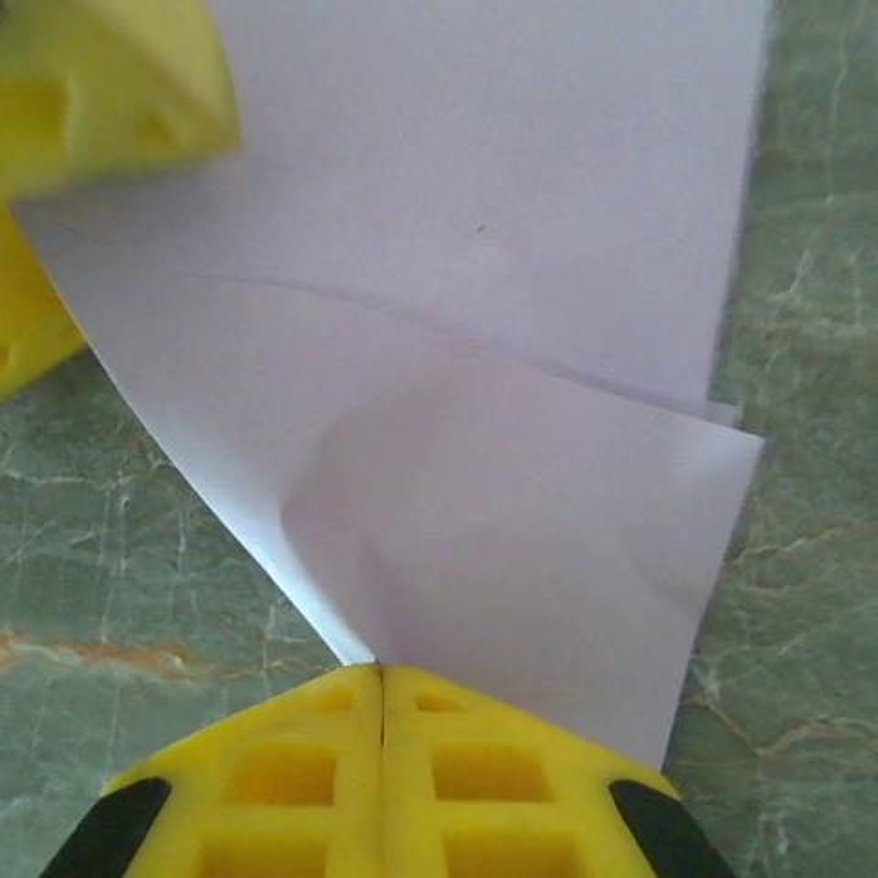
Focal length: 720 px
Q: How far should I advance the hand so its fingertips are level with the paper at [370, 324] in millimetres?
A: About 44 mm.
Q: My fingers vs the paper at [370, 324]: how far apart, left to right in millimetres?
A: That's 3 mm to the left.
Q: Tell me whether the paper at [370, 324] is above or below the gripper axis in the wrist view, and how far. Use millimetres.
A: Offset is 37 mm up.
